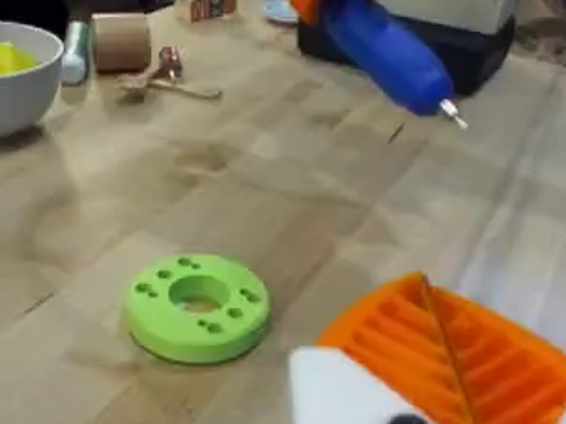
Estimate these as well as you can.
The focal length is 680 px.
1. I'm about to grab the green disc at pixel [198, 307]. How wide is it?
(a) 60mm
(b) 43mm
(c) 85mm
(c) 85mm
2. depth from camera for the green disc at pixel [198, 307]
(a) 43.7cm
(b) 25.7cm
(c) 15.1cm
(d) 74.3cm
(a) 43.7cm
